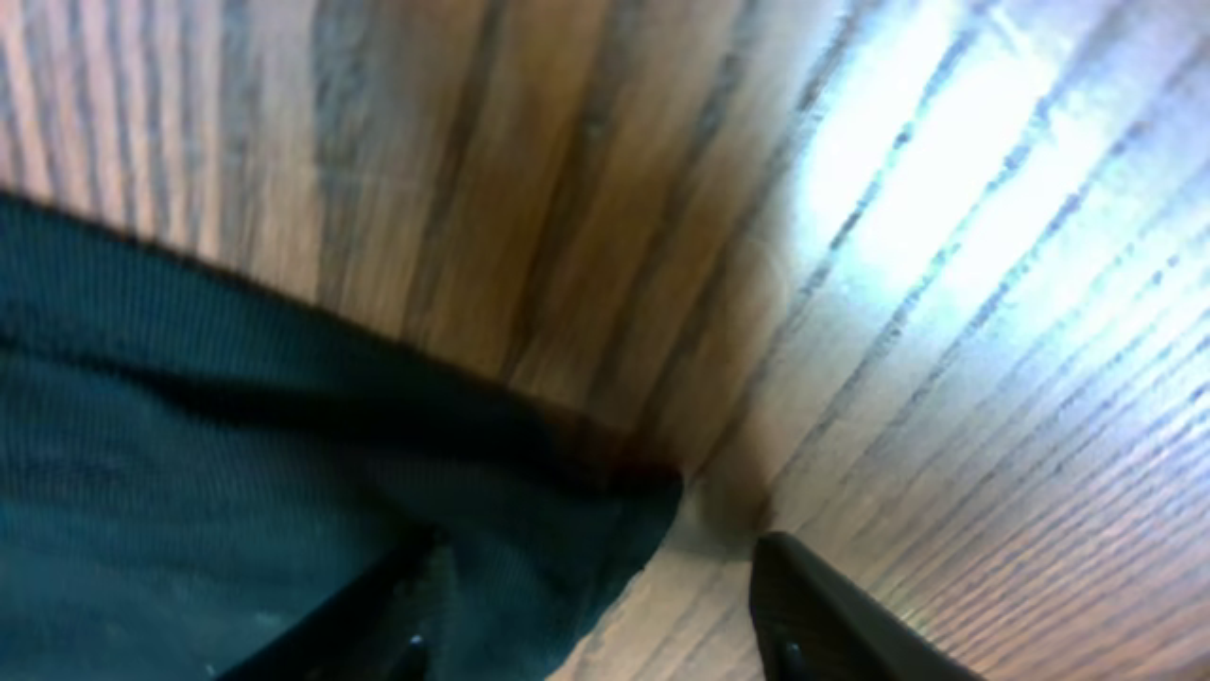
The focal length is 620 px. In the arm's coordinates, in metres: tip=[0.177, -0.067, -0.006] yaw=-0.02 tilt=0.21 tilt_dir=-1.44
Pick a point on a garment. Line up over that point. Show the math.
Garment: pixel (250, 456)
Where the gripper would land: (598, 556)
Offset right in the image ≈ -0.047 m
Offset up in the image ≈ 0.022 m
Image right, in the arm's axes = (cos(yaw), sin(yaw)) = (cos(-0.02), sin(-0.02)) = (1.000, -0.020)
Image up, in the arm's axes = (-sin(yaw), cos(yaw)) = (0.020, 1.000)
Move = offset right · image right + offset up · image up = -0.047 · (1.000, -0.020) + 0.022 · (0.020, 1.000) = (-0.047, 0.023) m
New position = tip + move = (0.177, -0.067) + (-0.047, 0.023) = (0.130, -0.044) m
Length of the move = √((-0.047)² + 0.023²) = 0.052 m
Lined up to begin with (within 0.02 m)? 0.052 ≥ 0.02, so no
